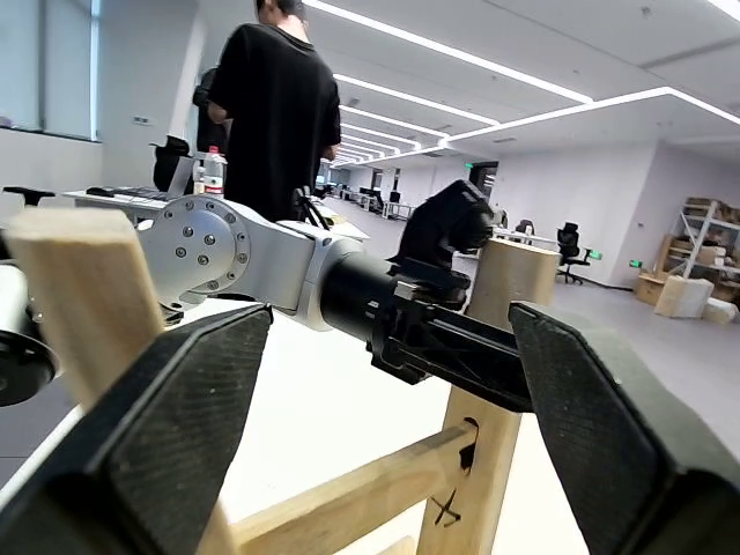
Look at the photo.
Q1. I need the depth offset of the spot at pixel <438, 322> relative to the spot at pixel <231, 335>, please. Measure in centimetres. Round it. Answer in a sentence.
A1. Measured from the camera, the spot at pixel <438, 322> sits behind the spot at pixel <231, 335> by 10 cm.

Q2. Depth check: is the spot at pixel <275, 249> in front of the spot at pixel <108, 332> from the camera's point of view?
A2. no

Q3. What depth would a depth sensor at the camera report for the spot at pixel <194, 271>? Measure in centimetres. Round it. Answer in a sentence.
A3. The spot at pixel <194, 271> has a depth from the camera of 21 cm.

Q4. Depth of the spot at pixel <346, 479> from the viewer? Measure in centimetres. Round it. Answer in a sentence.
A4. From the look of it, the spot at pixel <346, 479> is 16 cm from the camera.

Q5. Find out if the spot at pixel <192, 301> is farther than 60 cm from the camera
A5. no

Q6. Distance from the spot at pixel <194, 271> to the spot at pixel <438, 322>? Measure in centimetres. Round it. Answer in a sentence.
A6. Taking depth into account, the spot at pixel <438, 322> and the spot at pixel <194, 271> are 15 cm apart.

Q7. How far apart, point to point, are the spot at pixel <192, 301> and the spot at pixel <275, 249>? Measure in centimetres. Round it. Answer in a sentence.
A7. distance from the spot at pixel <192, 301> to the spot at pixel <275, 249> is roughly 7 cm

